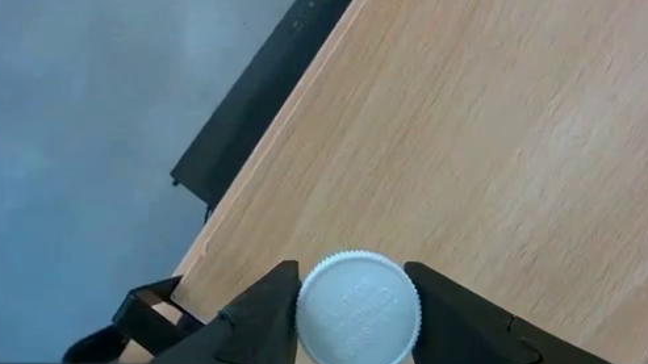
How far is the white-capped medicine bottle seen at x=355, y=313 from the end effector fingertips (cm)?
2.3
